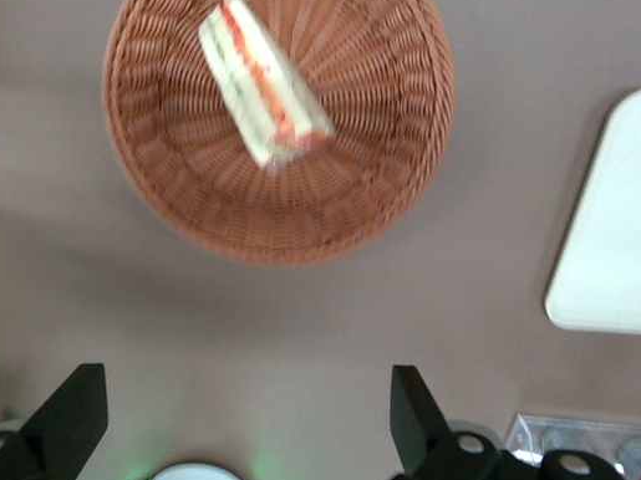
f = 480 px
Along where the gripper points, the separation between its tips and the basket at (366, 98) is 30 cm.
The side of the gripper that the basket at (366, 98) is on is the right.
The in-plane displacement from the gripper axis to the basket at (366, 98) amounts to 9 cm right and 11 cm up.
